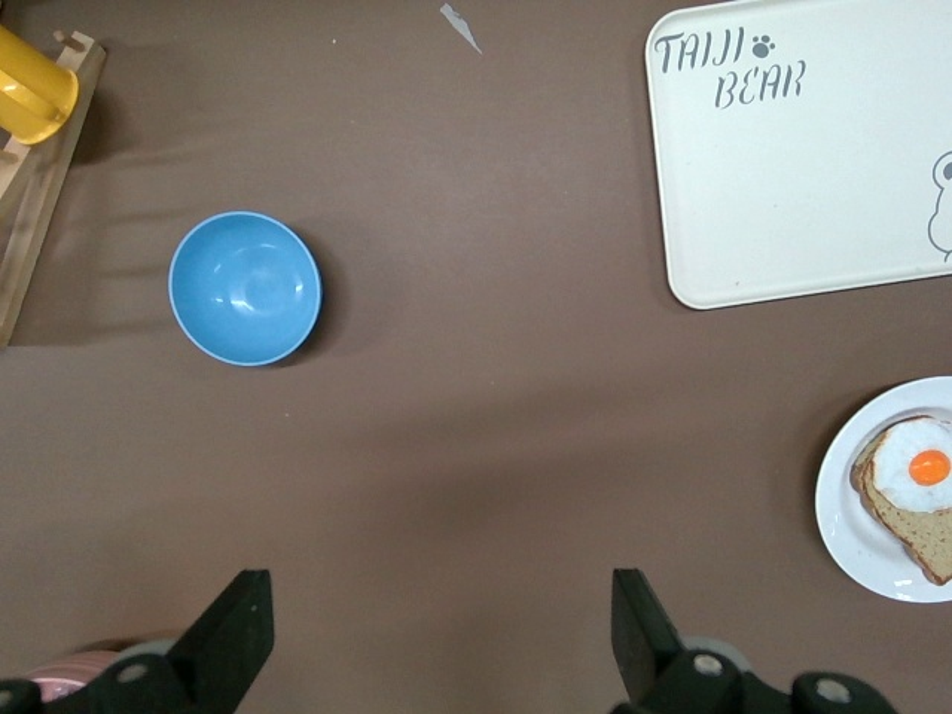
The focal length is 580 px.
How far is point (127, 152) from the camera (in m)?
0.54
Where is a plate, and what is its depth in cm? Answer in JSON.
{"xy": [864, 549], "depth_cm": 55.5}
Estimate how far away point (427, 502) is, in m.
0.58
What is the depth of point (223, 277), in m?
0.55
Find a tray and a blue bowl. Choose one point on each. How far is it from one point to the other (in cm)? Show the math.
Tray: pixel (801, 112), depth ≈ 51.8 cm
Blue bowl: pixel (243, 275), depth ≈ 55.0 cm
Gap across the image ≈ 53.7 cm
Depth gap = 55.0 − 51.8 = 3.2 cm
Straight-line distance = √(gap across the image² + depth gap²) = √(53.7² + 3.2²) = 53.8 cm
